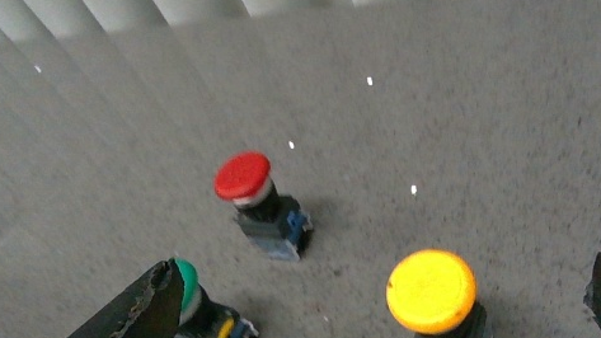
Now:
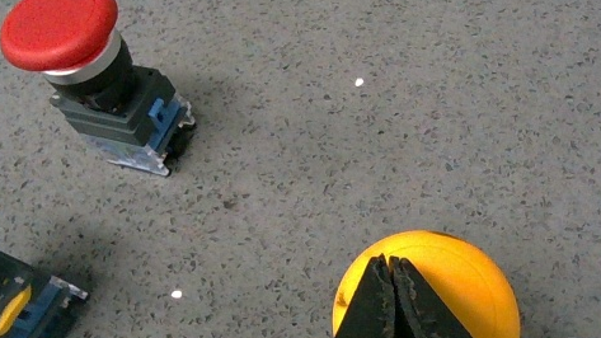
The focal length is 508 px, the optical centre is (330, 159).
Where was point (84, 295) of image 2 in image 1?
[256, 333]
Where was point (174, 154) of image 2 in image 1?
[302, 247]
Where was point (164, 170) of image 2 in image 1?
[297, 257]
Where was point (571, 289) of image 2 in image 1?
[556, 300]
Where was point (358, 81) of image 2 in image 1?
[413, 189]
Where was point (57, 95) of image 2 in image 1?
[238, 215]
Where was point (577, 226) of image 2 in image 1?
[559, 262]
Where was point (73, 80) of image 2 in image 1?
[248, 205]
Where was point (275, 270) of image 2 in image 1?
[368, 308]
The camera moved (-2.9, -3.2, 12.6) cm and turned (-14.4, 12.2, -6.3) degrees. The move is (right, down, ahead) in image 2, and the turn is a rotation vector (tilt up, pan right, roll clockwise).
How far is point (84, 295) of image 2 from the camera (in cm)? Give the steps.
In image 1: (256, 333)
Lens distortion: small
With the camera's turn undone = (256, 333) rotated by (14.4, -12.2, 6.3) degrees = (135, 190)
Parallax in y = 190 - 295 = -105 px
Pixels from centre = 190 - 159 = 31 px
Depth = (focal length · move down - pixels from centre · move ahead) / parallax = (508 · (-3.2) - 31 · 12.6) / (-105) = (-1625.6 - 390.6) / (-105) = -2016.2 / (-105) = 19.2 cm
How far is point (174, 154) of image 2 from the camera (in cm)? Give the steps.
In image 1: (302, 247)
Lens distortion: small
With the camera's turn undone = (302, 247) rotated by (14.4, -12.2, 6.3) degrees = (188, 109)
Parallax in y = 109 - 154 = -45 px
Pixels from centre = 109 - 159 = -50 px
Depth = (focal length · move down - pixels from centre · move ahead) / parallax = (508 · (-3.2) - (-50) · 12.6) / (-45) = (-1625.6 - (-630)) / (-45) = -995.6 / (-45) = 22.1 cm
